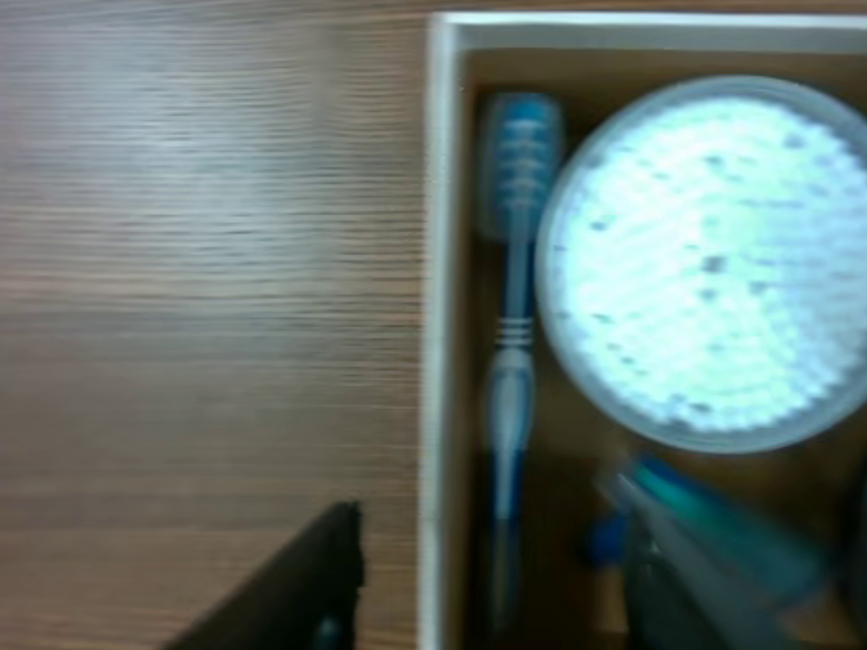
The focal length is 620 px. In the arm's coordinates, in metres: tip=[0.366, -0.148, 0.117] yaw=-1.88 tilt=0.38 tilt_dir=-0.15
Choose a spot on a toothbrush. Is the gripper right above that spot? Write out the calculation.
Toothbrush: at (521, 145)
Where the gripper would land: (516, 380)
Gap right in the image ≈ 0.002 m
Gap up in the image ≈ 0.071 m
Image right, in the arm's axes = (cos(yaw), sin(yaw)) = (cos(-1.88), sin(-1.88)) = (-0.304, -0.953)
Image up, in the arm's axes = (-sin(yaw), cos(yaw)) = (0.953, -0.304)
Move = gap right · image right + gap up · image up = 0.002 · (-0.304, -0.953) + 0.071 · (0.953, -0.304) = (0.067, -0.023) m
New position = tip + move = (0.366, -0.148) + (0.067, -0.023) = (0.433, -0.171) m
Distance to move = √(0.067² + (-0.023)²) = 0.071 m
Lined up (within 0.02 m)? 0.071 ≥ 0.02, so no
